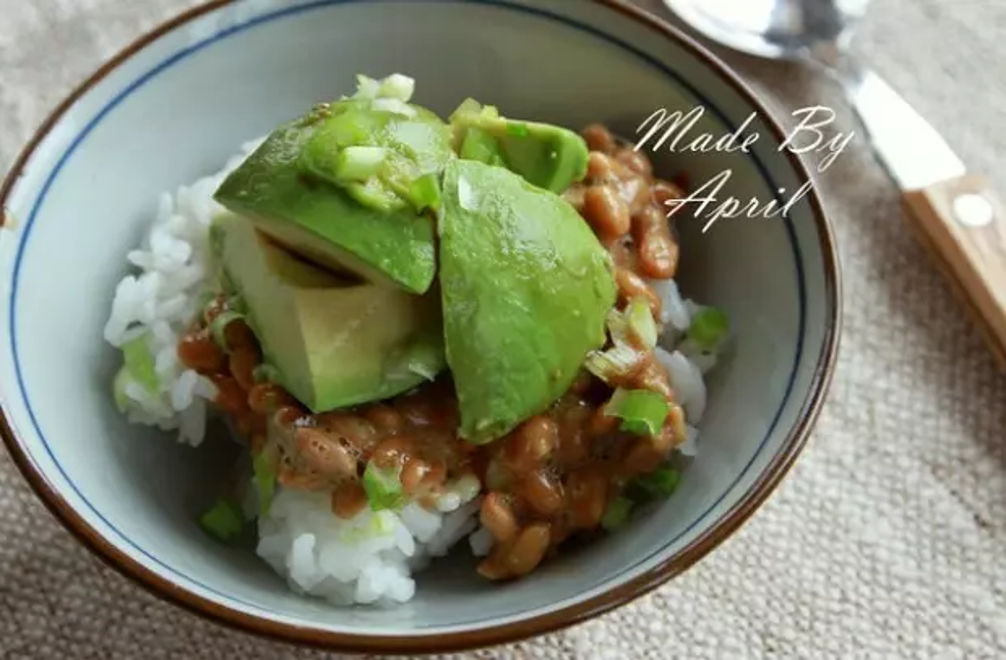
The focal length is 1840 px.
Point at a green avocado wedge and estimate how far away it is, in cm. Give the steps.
Pixel: (515, 295)
Opposite edges: (505, 169), (521, 419)
Apparent size = sqrt((521 - 505)**2 + (419 - 169)**2) = 251 px
Physical size ~ 3.8 cm
Depth = focal length * physical size / apparent size = 1840 * 3.8 / 251 = 27.9 cm
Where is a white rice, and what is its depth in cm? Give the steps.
Pixel: (309, 514)
Opposite edges: (114, 300), (693, 451)
Apparent size = sqrt((693 - 114)**2 + (451 - 300)**2) = 598 px
Physical size ~ 9.9 cm
Depth = focal length * physical size / apparent size = 1840 * 9.9 / 598 = 30.5 cm
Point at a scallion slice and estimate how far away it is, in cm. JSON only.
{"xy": [638, 411], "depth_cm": 28.9}
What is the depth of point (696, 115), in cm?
31.3
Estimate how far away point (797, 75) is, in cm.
36.7
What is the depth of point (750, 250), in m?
0.31
